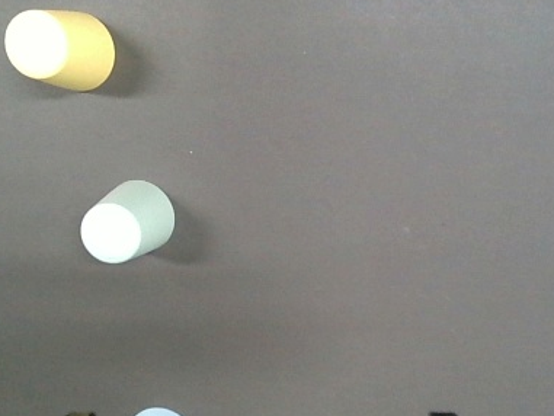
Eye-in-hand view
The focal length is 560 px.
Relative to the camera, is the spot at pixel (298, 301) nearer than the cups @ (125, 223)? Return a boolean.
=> False
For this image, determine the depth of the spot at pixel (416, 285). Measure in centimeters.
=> 58.9
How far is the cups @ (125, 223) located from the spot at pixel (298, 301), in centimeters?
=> 20.5
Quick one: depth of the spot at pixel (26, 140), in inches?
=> 23.4
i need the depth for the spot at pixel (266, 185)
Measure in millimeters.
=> 581
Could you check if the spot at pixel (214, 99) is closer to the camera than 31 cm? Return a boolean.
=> False
